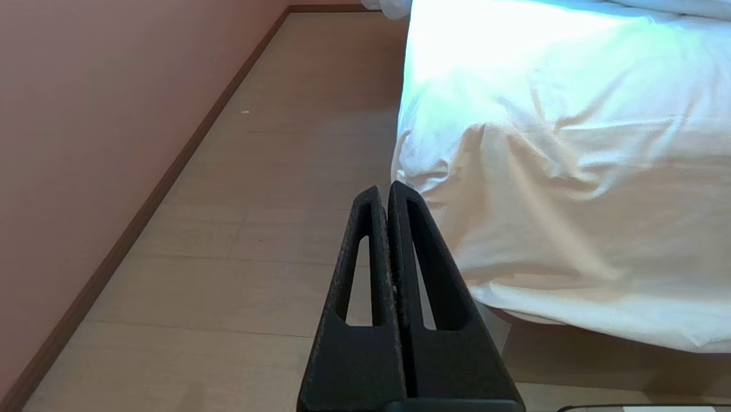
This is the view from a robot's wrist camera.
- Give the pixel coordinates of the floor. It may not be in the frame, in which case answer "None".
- <244, 237>
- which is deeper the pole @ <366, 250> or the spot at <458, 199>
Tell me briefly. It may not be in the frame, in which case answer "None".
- None
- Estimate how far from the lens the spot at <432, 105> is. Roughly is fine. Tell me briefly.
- Roughly 0.45 metres from the viewpoint.
